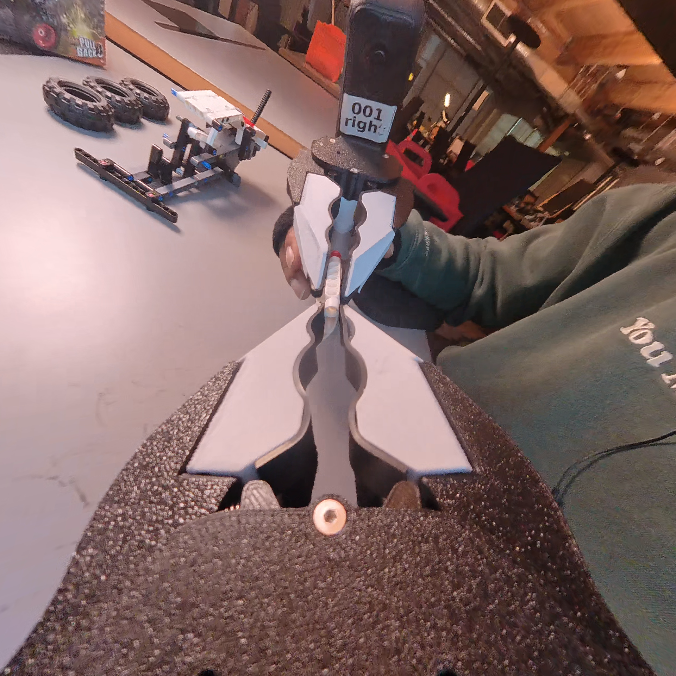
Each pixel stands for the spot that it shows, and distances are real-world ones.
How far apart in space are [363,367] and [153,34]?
0.777m

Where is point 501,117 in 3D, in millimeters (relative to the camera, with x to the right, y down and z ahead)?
(2822, -3814, 4904)

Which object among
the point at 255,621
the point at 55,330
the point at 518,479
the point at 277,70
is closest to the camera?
the point at 255,621

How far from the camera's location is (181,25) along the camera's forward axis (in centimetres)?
67.8

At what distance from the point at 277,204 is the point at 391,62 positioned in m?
0.281

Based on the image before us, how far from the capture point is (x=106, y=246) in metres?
0.225

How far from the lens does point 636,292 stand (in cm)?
23.1

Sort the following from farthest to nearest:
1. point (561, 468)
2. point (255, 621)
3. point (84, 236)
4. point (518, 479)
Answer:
point (84, 236)
point (561, 468)
point (518, 479)
point (255, 621)

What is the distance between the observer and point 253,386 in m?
0.086

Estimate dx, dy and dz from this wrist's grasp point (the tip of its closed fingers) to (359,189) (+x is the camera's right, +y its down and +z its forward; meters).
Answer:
(0.016, -0.097, 0.060)

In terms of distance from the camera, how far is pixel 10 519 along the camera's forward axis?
0.118m

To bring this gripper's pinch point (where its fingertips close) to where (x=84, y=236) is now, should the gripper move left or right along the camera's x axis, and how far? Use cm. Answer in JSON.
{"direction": "left", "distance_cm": 19.7}

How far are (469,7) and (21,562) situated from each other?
6.854m

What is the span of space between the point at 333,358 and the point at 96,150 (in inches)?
12.71

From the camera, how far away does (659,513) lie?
0.496 feet

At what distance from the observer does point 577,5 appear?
3848mm

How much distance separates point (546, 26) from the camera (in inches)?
169.06

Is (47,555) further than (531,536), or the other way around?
(47,555)

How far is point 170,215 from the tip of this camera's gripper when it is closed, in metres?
0.224

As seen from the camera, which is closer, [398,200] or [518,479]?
[518,479]

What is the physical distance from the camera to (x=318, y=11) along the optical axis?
155.91 inches

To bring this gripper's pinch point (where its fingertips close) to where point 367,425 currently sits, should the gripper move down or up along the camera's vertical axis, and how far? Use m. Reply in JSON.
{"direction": "down", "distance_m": 0.038}

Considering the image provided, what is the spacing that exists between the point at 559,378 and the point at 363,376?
21.0 cm

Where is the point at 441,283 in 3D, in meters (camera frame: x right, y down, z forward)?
(0.146, -0.077, 0.399)

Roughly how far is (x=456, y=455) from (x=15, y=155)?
0.382m

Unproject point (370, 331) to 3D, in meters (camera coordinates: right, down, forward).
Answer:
(0.013, -0.002, 0.113)

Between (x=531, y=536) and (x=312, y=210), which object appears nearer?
(x=531, y=536)
